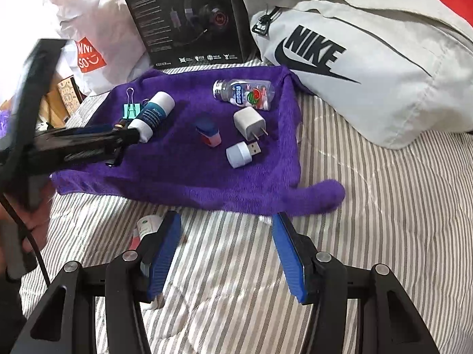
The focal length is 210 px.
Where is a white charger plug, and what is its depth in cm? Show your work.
Position in the image: (250, 122)
Opposite edges: (242, 109), (258, 138)
Span in the image = √((258 - 242)² + (138 - 109)²) = 33 px
Real span ≈ 3.9 cm
Distance from the camera = focal length × real span / span in the image = 210 × 3.9 / 33 = 24.8 cm
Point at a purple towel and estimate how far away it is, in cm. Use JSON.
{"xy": [171, 170], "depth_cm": 24.4}
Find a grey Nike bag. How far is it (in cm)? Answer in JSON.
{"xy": [367, 38], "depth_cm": 14.8}
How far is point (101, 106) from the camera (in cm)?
33.2
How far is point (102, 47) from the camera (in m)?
0.314
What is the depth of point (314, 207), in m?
0.159
